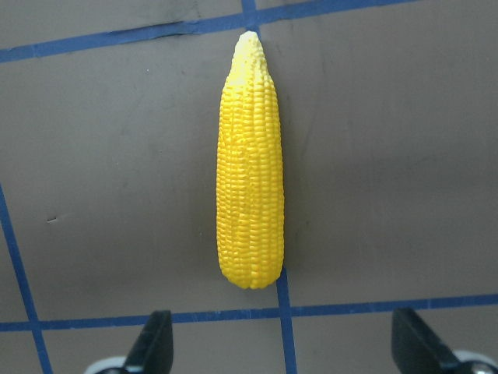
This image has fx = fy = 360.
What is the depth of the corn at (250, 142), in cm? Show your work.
True size ≈ 18.1 cm
Opposite edges: (250, 31), (250, 287)
Size in the image = 287 - 31 = 256 px
Depth = focal length * true size / size in the image = 360 * 18.1 / 256 = 25.5 cm
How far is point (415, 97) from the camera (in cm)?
26.9
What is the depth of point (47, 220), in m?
0.32
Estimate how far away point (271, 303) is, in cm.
31.6
